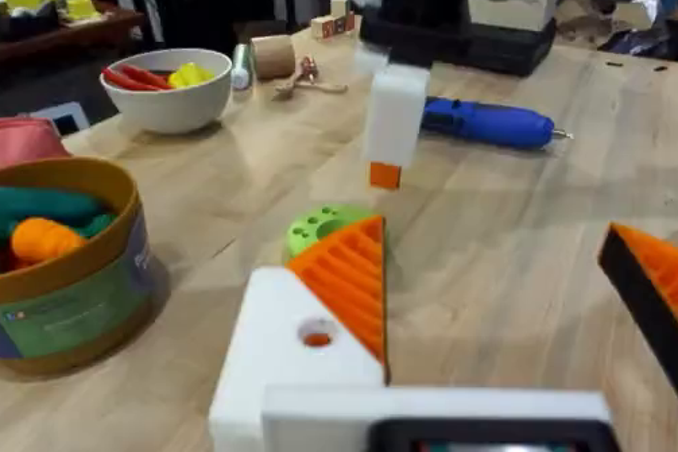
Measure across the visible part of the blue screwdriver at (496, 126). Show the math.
Physical span ≈ 4.7 cm
Edges: (494, 145), (500, 105)
Span in pixels = √((500 - 494)² + (145 - 105)²) = 40 px
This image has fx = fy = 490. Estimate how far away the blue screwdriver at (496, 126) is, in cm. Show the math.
Depth = focal length × physical span / span in pixels = 490 × 4.7 / 40 = 57.6 cm
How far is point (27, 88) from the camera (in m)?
2.939
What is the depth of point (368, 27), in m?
0.278
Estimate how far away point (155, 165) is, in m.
0.556
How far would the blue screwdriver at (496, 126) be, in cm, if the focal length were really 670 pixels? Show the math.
Depth = focal length × physical span / span in pixels = 670 × 4.7 / 40 = 78.7 cm
